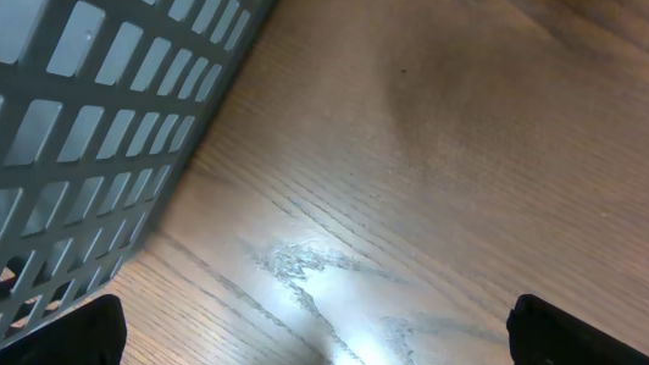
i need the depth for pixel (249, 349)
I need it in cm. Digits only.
30.1

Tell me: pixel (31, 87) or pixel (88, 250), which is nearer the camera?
pixel (31, 87)

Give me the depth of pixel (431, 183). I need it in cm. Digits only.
27.5

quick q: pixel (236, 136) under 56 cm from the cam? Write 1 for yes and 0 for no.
1

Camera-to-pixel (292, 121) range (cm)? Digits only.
28.8

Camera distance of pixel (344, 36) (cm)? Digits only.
28.0

